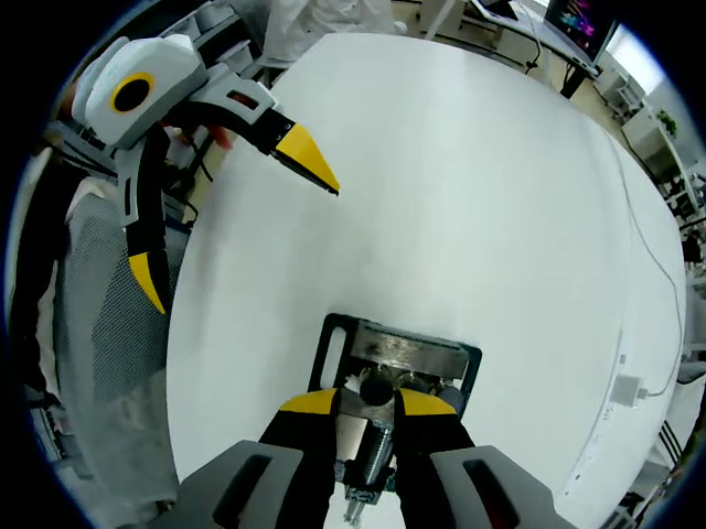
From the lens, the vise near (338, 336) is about 7.3 inches away.
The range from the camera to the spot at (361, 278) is 7.6 inches.
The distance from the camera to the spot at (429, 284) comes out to 7.5 inches.
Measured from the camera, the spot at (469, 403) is 6.8 inches away.
